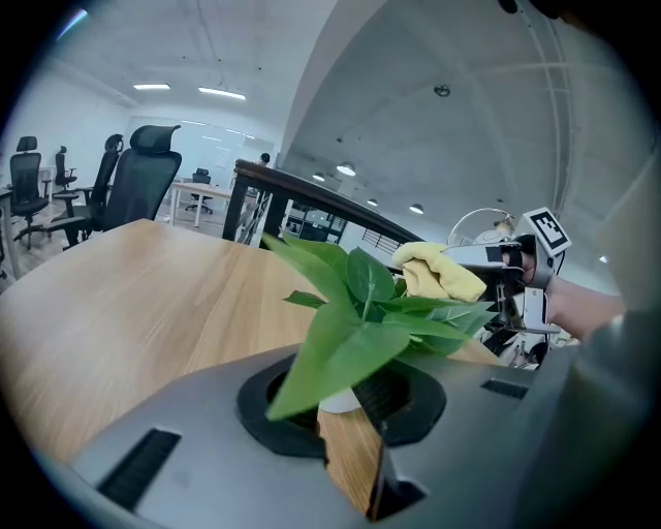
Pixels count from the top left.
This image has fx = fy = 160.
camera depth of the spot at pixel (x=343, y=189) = 6.46 metres
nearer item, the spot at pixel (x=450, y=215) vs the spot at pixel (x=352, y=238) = the spot at pixel (x=450, y=215)
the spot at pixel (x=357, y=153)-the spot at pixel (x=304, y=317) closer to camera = the spot at pixel (x=304, y=317)
